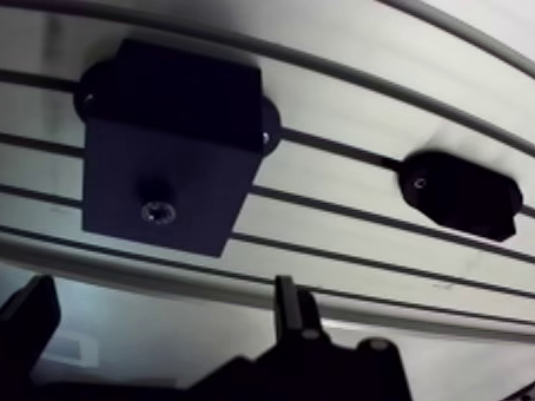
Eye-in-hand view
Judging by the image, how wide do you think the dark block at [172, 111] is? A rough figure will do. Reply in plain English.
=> The dark block at [172, 111] is approximately 7 cm in width.
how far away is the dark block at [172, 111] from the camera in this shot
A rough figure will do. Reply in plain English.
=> The distance between the lens and the dark block at [172, 111] is 18 cm.
